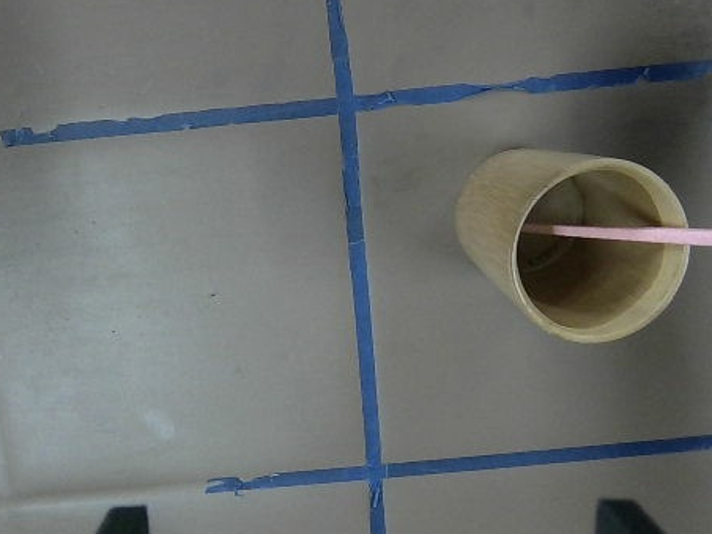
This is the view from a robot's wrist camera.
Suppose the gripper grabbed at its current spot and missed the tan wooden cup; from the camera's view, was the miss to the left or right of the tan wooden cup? Left.
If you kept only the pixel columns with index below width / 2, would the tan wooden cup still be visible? No.
